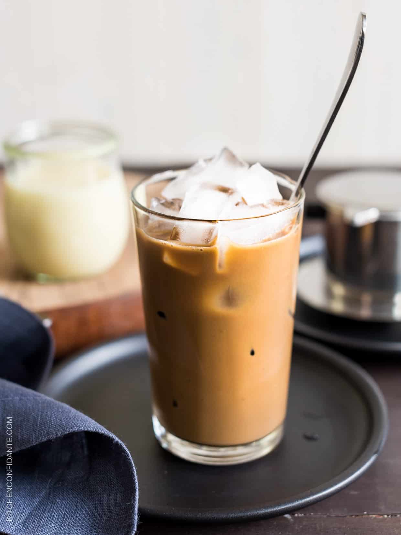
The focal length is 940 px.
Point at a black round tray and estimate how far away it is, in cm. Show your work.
Pixel: (249, 487)
Edges: (44, 391), (381, 447)
Size in the image = √((381 - 44)² + (447 - 391)²) = 342 px
Physical size ≈ 19.1 cm
Distance = focal length · physical size / size in the image = 940 · 19.1 / 342 = 52.5 cm
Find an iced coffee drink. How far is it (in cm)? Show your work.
Pixel: (218, 305)
Edges: (218, 155), (220, 463)
Size in the image = √((220 - 218)² + (463 - 155)²) = 308 px
Physical size ≈ 15.8 cm
Distance = focal length · physical size / size in the image = 940 · 15.8 / 308 = 48.2 cm
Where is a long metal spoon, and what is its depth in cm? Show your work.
Pixel: (336, 101)
Edges: (293, 199), (365, 15)
Size in the image = √((365 - 293)² + (199 - 15)²) = 198 px
Physical size ≈ 9.3 cm
Distance = focal length · physical size / size in the image = 940 · 9.3 / 198 = 44.2 cm
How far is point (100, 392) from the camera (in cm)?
57.2
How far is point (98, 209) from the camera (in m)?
0.701
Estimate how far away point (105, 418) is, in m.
0.548
